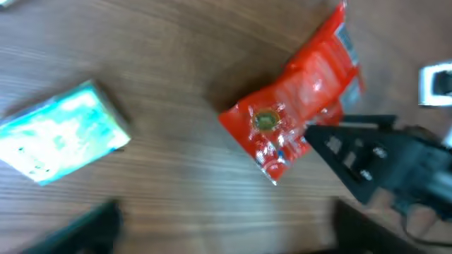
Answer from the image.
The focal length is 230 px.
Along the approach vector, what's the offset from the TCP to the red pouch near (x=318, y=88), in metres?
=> approx. 0.14 metres
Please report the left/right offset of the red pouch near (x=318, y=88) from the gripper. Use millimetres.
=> right: 89 millimetres
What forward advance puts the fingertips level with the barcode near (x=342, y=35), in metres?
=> approx. 0.16 metres
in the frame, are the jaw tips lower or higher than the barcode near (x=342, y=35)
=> lower
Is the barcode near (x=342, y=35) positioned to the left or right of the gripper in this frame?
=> right
